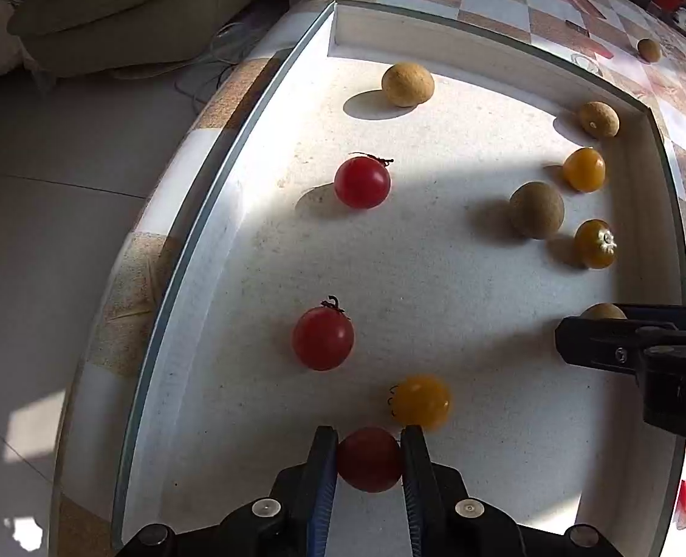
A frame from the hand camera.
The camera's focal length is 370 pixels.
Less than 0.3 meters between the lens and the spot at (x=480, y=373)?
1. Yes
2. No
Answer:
1
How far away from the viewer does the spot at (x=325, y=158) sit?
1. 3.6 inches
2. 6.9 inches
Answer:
2
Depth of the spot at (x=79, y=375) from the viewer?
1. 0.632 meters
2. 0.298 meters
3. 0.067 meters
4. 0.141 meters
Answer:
4
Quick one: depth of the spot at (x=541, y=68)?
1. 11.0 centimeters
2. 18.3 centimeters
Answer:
2
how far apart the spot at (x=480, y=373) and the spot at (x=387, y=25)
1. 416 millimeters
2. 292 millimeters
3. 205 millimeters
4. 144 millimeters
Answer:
3
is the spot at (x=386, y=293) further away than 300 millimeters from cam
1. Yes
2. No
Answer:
2
